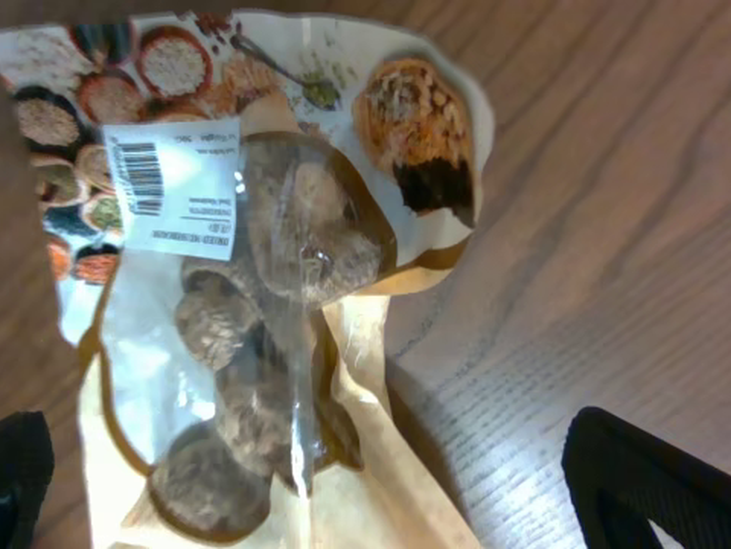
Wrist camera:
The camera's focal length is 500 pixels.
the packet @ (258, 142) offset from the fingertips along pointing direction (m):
0.06
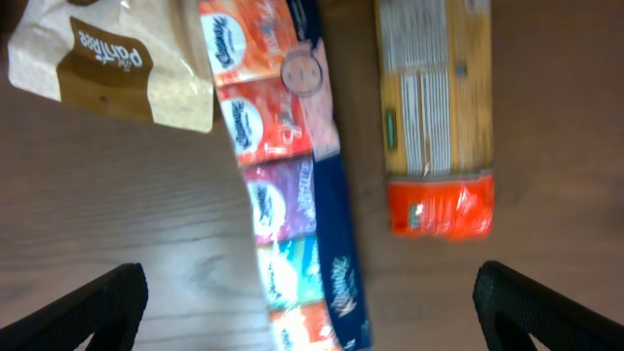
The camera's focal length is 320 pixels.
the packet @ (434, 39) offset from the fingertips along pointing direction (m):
0.17
